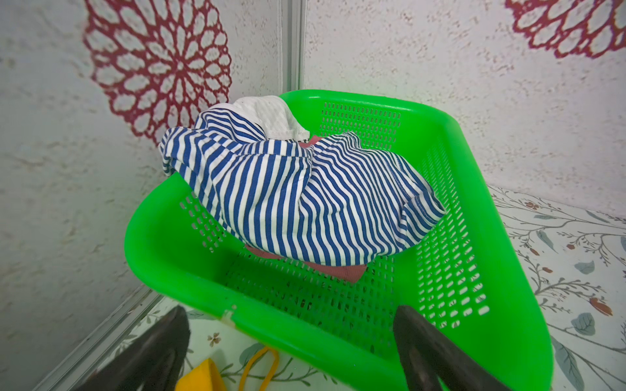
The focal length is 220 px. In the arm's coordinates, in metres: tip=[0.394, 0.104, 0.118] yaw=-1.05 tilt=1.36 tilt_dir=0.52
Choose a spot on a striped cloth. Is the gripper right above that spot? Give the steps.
Striped cloth: pixel (333, 202)
Where the gripper would land: (294, 333)
Offset right in the picture ≈ 0.030 m
Offset up in the picture ≈ 0.084 m
Picture right, in the arm's axes = (cos(yaw), sin(yaw)) = (cos(-1.05), sin(-1.05)) = (0.498, -0.867)
Picture up, in the arm's axes = (-sin(yaw), cos(yaw)) = (0.867, 0.498)
Move = offset right × picture right + offset up × picture up = 0.030 × (0.498, -0.867) + 0.084 × (0.867, 0.498) = (0.088, 0.016) m
New position = tip + move = (0.394, 0.104) + (0.088, 0.016) = (0.482, 0.120) m
Length of the move = √(0.088² + 0.016²) = 0.089 m
Lined up (within 0.02 m)? 0.089 ≥ 0.02, so no
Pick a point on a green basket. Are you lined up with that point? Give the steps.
Green basket: pixel (322, 318)
Where the gripper would land: (294, 333)
Offset right in the picture ≈ 0.025 m
Offset up in the picture ≈ 0.047 m
Picture right, in the arm's axes = (cos(yaw), sin(yaw)) = (cos(-1.05), sin(-1.05)) = (0.498, -0.867)
Picture up, in the arm's axes = (-sin(yaw), cos(yaw)) = (0.867, 0.498)
Move = offset right × picture right + offset up × picture up = 0.025 × (0.498, -0.867) + 0.047 × (0.867, 0.498) = (0.053, 0.002) m
New position = tip + move = (0.394, 0.104) + (0.053, 0.002) = (0.447, 0.106) m
Length of the move = √(0.053² + 0.002²) = 0.053 m
Lined up (within 0.02 m)? 0.053 ≥ 0.02, so no
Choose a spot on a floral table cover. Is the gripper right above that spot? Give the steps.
Floral table cover: pixel (551, 249)
Where the gripper would land: (294, 333)
Offset right in the picture ≈ 0.309 m
Offset up in the picture ≈ 0.121 m
Picture right, in the arm's axes = (cos(yaw), sin(yaw)) = (cos(-1.05), sin(-1.05)) = (0.498, -0.867)
Picture up, in the arm's axes = (-sin(yaw), cos(yaw)) = (0.867, 0.498)
Move = offset right × picture right + offset up × picture up = 0.309 × (0.498, -0.867) + 0.121 × (0.867, 0.498) = (0.259, -0.208) m
New position = tip + move = (0.394, 0.104) + (0.259, -0.208) = (0.653, -0.104) m
Length of the move = √(0.259² + (-0.208)²) = 0.332 m
Lined up (within 0.02 m)? 0.332 ≥ 0.02, so no
